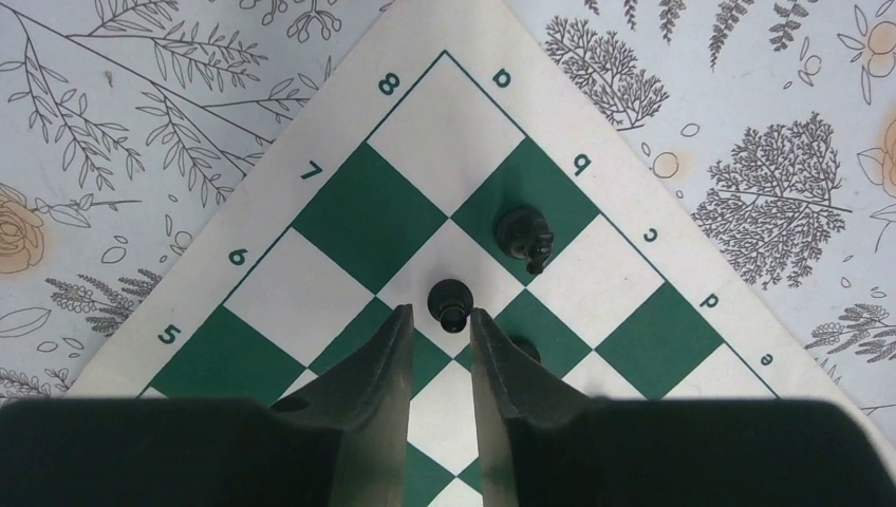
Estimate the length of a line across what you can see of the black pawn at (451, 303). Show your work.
Real size ≈ 1.5 cm
Edge pixels: (436, 319), (467, 288)
Apparent size = √((467 − 436)² + (319 − 288)²) = 44 px
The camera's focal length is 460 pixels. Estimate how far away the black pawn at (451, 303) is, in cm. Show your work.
Depth = focal length × real size / apparent size = 460 × 1.5 / 44 = 15.7 cm
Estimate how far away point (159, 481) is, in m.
0.030
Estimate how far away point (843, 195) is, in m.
0.163
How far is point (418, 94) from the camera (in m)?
0.141
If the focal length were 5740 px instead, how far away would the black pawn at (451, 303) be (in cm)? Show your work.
Depth = focal length × real size / apparent size = 5740 × 1.5 / 44 = 195.7 cm
